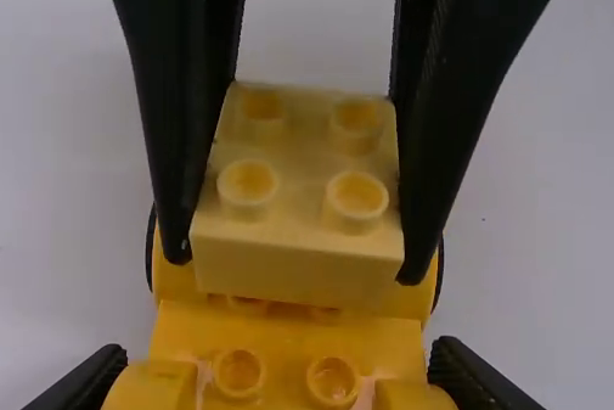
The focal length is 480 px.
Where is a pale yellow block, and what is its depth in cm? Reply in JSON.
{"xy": [296, 192], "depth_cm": 7.5}
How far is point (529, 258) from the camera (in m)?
0.126
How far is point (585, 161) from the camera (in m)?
0.150
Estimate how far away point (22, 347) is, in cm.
10.6
